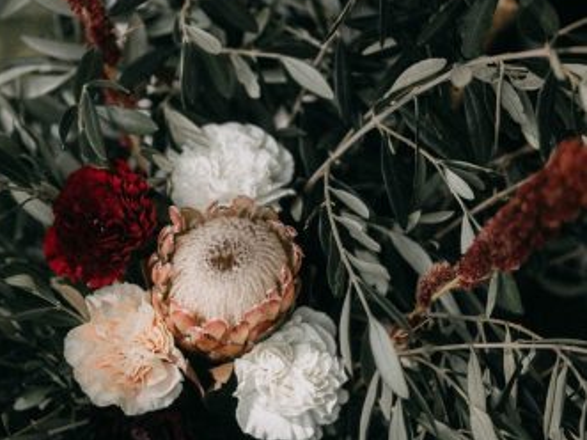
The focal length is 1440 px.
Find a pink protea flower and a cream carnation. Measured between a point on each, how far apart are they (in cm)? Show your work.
Pink protea flower: at (224, 277), depth ≈ 73.3 cm
Cream carnation: at (291, 382), depth ≈ 72.2 cm
Difference across the image ≈ 6.2 cm
Depth difference = 73.3 − 72.2 = 1.1 cm
Straight-line distance = √(difference across the image² + depth difference²) = √(6.2² + 1.1²) = 6.3 cm
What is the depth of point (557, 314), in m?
0.948
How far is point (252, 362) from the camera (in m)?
0.727
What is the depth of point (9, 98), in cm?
90.1
